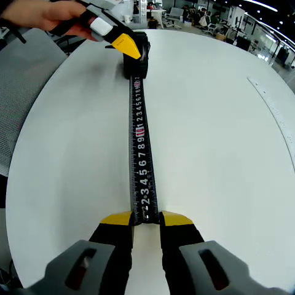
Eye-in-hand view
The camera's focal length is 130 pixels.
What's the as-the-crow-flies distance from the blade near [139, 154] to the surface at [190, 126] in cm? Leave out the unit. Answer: 9
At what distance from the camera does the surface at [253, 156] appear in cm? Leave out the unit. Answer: 16
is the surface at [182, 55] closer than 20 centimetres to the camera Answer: No
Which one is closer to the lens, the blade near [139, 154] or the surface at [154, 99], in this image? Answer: blade near [139, 154]
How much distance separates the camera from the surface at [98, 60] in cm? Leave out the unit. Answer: 27
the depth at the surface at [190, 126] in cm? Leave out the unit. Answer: 17
